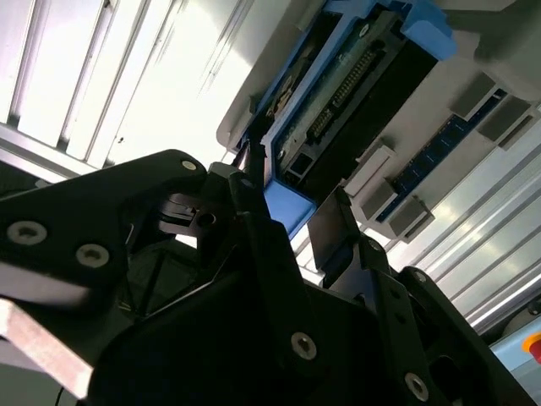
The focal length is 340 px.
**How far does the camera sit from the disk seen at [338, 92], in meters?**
0.118

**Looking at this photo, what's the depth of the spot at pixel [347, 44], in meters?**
0.131

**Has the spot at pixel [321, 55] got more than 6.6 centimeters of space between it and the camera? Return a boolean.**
true

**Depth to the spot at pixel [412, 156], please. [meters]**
0.289

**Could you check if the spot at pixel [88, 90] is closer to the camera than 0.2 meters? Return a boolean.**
false

